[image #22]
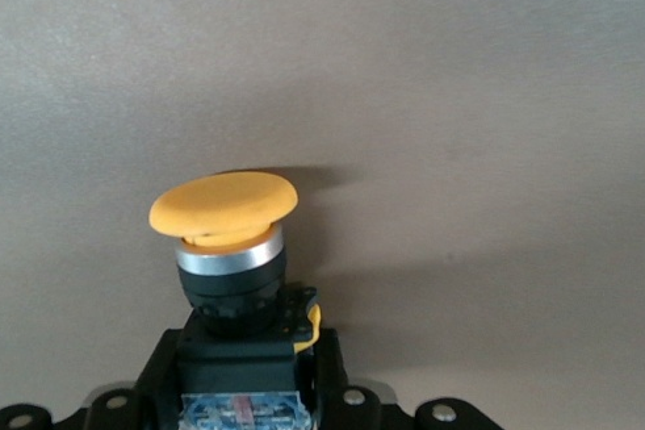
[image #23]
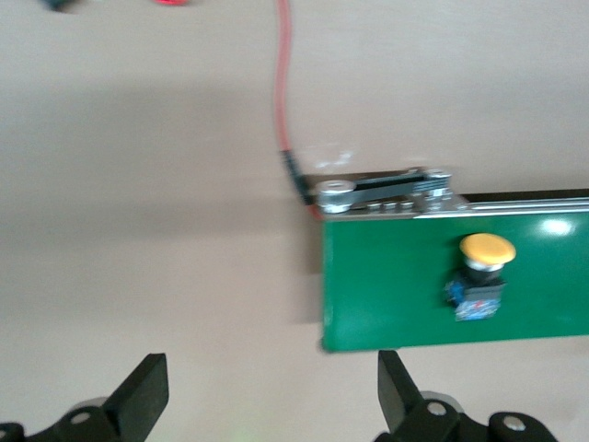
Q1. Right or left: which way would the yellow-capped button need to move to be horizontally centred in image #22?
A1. Right

